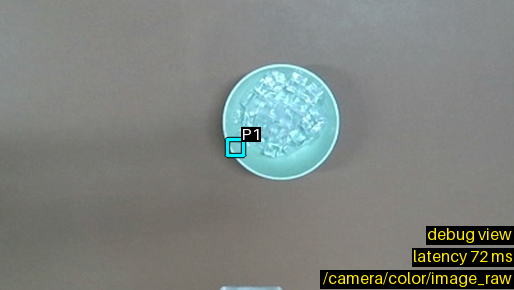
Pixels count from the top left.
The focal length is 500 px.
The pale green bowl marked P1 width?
13.8 centimetres
